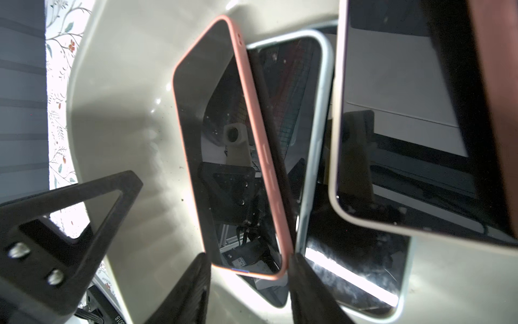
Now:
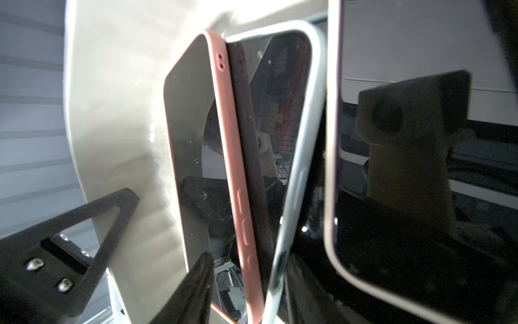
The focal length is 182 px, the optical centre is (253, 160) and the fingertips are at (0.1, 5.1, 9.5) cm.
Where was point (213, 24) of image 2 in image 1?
[232, 12]
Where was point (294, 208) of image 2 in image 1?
[313, 173]
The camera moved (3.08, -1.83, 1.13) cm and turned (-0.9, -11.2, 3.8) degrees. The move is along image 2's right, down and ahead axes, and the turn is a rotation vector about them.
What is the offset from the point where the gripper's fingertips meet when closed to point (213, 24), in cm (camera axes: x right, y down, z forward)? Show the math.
Same point in image 1: (232, 12)
Lens distortion: small
Without the rotation = (232, 12) rotated by (0.9, 11.2, -3.8) degrees = (258, 9)
Parallax in x = 258 - 213 = 45 px
Pixels from centre = 258 - 253 = 5 px
Depth = (focal length · move right - pixels from centre · move ahead) / parallax = (182 · 3.08 - 5 · 1.13) / 45 = (560.56 - 5.65) / 45 = 554.91 / 45 = 12.3 cm
Right of the camera ≈ -2.7 cm
Down from the camera ≈ -8.5 cm
From the fingertips = (right, down, depth) - fingertips = (-2.7, -8.5, 12.3) - (0.1, 5.1, 9.5) = (-2.8, -13.6, 2.8) cm
Between the fingers? no
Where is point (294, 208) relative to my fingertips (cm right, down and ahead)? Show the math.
Same point in image 1: (313, 173)
Lens distortion: small
Without the rotation = (313, 173) rotated by (0.9, 11.2, -3.8) degrees = (356, 166)
Parallax in x = 356 - 294 = 62 px
Pixels from centre = 356 - 253 = 103 px
Depth = (focal length · move right - pixels from centre · move ahead) / parallax = (182 · 3.08 - 103 · 1.13) / 62 = (560.56 - 116.39) / 62 = 444.17 / 62 = 7.2 cm
Right of the camera = (x - centre x) · depth / focal length = (294 - 253) · 7.2 / 182 = 1.6 cm
Down from the camera = (y - centre y) · depth / focal length = (208 - 160) · 7.2 / 182 = 1.9 cm
From the fingertips = (right, down, depth) - fingertips = (1.6, 1.9, 7.2) - (0.1, 5.1, 9.5) = (1.5, -3.2, -2.3) cm
Between the fingers? no
